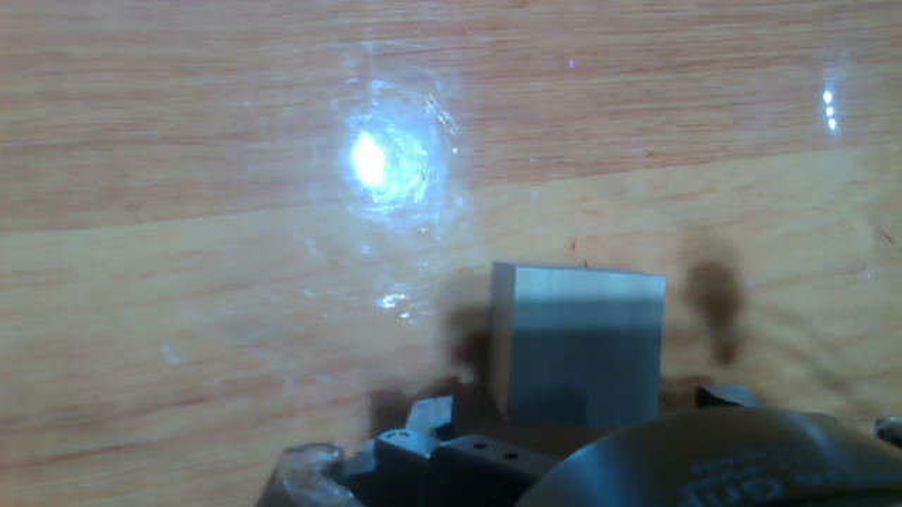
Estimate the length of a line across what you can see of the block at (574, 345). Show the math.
Physical size ≈ 6.1 cm
Edges: (569, 426), (579, 267)
Size in the image = √((579 - 569)² + (426 - 267)²) = 159 px
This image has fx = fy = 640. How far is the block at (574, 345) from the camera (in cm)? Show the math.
Depth = focal length · physical size / size in the image = 640 · 6.1 / 159 = 24.6 cm
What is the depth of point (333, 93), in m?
0.293
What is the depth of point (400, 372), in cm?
29.9
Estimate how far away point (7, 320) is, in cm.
28.6
